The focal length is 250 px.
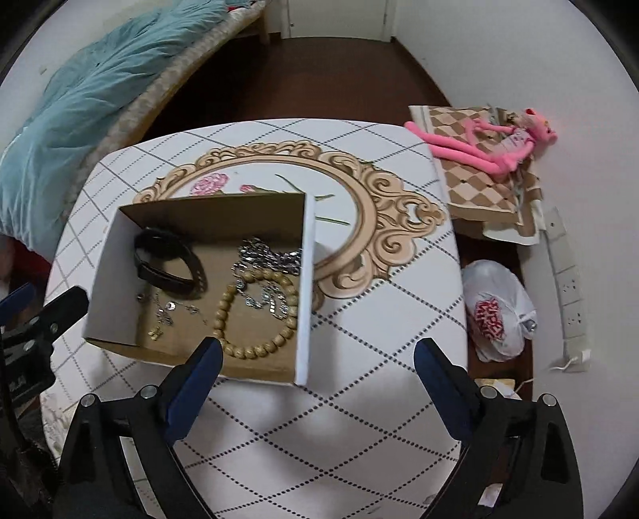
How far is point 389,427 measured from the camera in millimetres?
168

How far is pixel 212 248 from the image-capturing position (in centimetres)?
21.9

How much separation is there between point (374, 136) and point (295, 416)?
31.6 centimetres

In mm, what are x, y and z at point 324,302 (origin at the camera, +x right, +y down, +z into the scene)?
(6, 26, 205)

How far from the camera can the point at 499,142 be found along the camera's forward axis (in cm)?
54.1

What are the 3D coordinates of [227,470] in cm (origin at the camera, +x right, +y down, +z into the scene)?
(-8.0, 17.6, 15.2)

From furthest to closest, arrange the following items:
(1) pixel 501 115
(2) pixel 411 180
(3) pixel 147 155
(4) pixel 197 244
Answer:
(1) pixel 501 115 > (3) pixel 147 155 > (2) pixel 411 180 > (4) pixel 197 244

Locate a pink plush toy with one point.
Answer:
[495,144]

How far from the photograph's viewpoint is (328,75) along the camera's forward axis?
1080 millimetres

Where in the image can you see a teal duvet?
(92,92)

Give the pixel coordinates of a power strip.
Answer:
(567, 280)

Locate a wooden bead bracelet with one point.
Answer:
(256, 351)

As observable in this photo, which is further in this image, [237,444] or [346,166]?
[346,166]

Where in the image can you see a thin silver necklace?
(164, 315)

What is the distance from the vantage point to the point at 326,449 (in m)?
0.162

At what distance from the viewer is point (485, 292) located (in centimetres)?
52.4

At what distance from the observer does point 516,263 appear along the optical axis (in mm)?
615

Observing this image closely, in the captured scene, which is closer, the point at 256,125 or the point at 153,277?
the point at 153,277

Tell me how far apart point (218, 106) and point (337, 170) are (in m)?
1.167

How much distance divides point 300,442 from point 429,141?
2.358ft

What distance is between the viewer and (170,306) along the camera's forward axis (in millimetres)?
201

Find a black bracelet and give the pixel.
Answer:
(168, 264)

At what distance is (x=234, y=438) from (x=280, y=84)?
1465 millimetres
